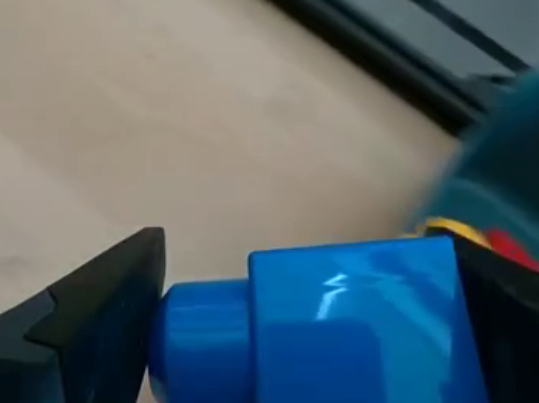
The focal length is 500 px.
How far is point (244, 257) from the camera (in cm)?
23.0
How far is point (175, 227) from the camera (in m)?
0.228
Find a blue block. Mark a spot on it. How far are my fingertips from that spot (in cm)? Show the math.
Where the fingertips would meet: at (294, 244), depth: about 10.9 cm
Blue block: at (322, 348), depth: about 8.3 cm
Ahead = object depth - fingertip depth = 8.3 - 10.9 = -2.6 cm
Right of the fingertips: about 0.2 cm
Down from the fingertips: about 1.3 cm
Total distance = sqrt(ahead^2 + right^2 + down^2) = sqrt((-2.6)^2 + 0.2^2 + 1.3^2) = 2.9 cm
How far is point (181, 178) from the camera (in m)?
0.239
